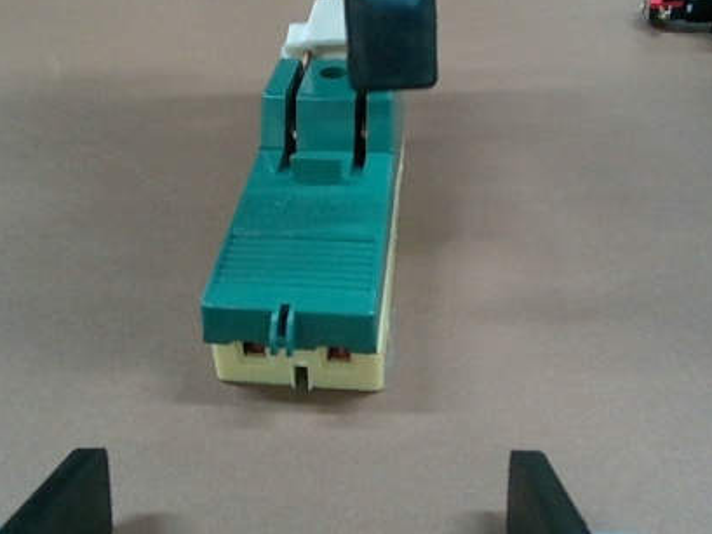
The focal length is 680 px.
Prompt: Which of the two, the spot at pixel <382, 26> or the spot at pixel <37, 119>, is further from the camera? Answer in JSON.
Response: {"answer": "spot at pixel <37, 119>"}

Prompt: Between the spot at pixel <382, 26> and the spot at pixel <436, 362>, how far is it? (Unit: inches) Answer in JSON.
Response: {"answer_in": 3.5}

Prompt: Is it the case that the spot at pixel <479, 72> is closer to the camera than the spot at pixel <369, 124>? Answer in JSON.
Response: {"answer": false}

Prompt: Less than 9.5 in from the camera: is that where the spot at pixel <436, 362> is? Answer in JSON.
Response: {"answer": true}

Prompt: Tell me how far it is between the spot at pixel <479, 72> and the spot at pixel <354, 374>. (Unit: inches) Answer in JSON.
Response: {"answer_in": 7.8}

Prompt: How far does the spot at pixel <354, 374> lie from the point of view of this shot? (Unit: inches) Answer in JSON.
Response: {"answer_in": 6.9}

